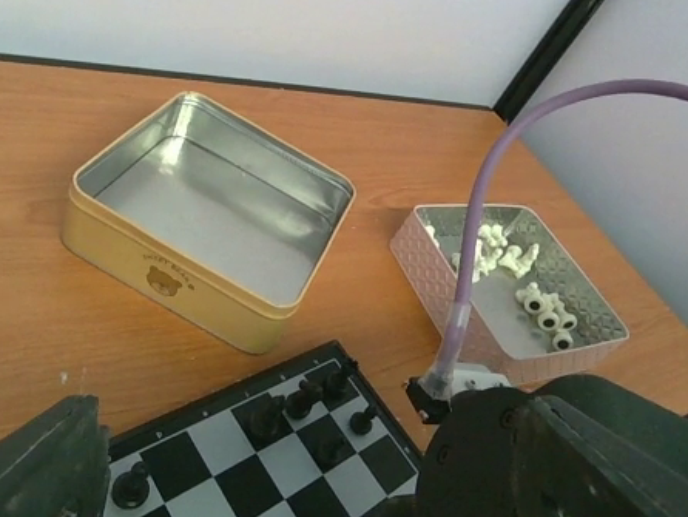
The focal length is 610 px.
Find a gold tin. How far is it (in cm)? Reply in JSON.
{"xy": [213, 218], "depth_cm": 52.1}
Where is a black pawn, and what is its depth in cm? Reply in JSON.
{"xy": [131, 488], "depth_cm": 31.3}
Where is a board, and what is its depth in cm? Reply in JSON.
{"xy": [258, 514], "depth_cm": 34.0}
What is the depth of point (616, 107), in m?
0.84
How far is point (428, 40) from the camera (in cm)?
82.5
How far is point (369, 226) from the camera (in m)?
0.60
